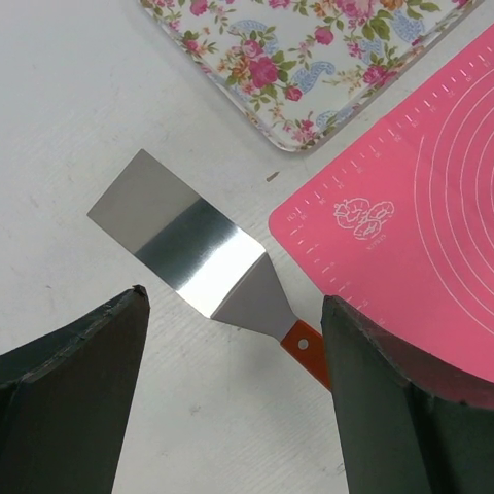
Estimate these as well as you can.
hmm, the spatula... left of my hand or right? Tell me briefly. Left, that's it.
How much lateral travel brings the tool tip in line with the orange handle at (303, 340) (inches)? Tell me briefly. Approximately 1.6 in right.
